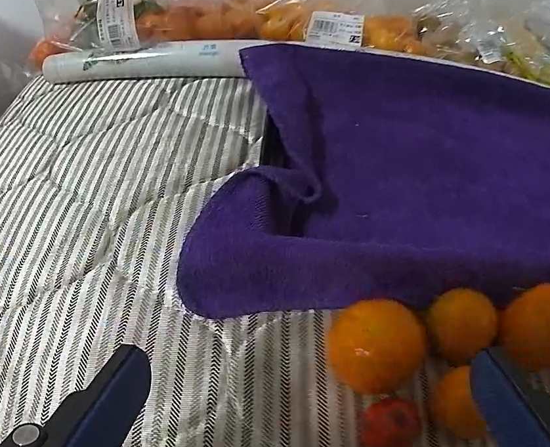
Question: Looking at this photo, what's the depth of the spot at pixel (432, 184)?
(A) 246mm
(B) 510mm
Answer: (A)

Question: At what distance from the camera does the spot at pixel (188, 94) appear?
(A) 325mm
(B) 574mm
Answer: (A)

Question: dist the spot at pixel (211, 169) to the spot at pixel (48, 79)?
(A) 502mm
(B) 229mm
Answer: (B)

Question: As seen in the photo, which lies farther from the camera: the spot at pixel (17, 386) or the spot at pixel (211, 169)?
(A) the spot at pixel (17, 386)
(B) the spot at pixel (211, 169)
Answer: (B)

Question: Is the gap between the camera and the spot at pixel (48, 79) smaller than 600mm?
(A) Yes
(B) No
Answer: (A)

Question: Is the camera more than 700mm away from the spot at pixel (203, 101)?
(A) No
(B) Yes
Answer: (A)

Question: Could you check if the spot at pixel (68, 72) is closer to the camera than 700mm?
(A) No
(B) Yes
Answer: (B)

